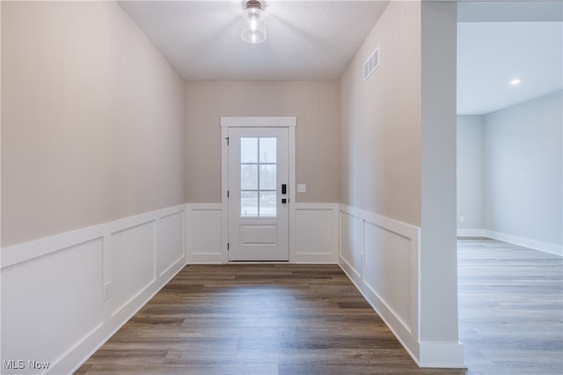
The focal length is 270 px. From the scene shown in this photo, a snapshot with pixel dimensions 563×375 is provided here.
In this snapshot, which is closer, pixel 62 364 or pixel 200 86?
pixel 62 364

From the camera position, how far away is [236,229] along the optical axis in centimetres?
384

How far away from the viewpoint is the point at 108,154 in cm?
196

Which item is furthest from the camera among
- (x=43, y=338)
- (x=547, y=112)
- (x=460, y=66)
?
(x=547, y=112)

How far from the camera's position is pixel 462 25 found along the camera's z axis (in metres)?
2.45

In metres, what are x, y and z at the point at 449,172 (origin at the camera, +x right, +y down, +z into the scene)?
(1.04, -0.10, 1.65)

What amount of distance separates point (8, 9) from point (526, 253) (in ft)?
20.9

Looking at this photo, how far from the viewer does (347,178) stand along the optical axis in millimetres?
3359

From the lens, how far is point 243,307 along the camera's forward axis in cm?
243

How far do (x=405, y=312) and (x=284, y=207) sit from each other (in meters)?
2.22

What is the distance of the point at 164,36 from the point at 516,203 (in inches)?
246

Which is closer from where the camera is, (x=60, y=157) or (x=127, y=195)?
(x=60, y=157)

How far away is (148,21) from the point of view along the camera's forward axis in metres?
2.35

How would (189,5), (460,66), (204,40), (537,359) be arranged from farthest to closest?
1. (460,66)
2. (204,40)
3. (189,5)
4. (537,359)

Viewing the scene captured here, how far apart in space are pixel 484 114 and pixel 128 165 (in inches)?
262

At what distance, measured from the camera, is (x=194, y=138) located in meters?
3.81

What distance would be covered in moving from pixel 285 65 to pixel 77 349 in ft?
10.7

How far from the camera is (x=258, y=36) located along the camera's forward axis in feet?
7.50

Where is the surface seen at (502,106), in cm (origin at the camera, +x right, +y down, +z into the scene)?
(418, -154, 502)

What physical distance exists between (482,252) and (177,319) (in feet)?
15.7

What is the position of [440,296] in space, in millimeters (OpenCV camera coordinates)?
(997, 682, 1667)

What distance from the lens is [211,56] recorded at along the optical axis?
9.89 feet
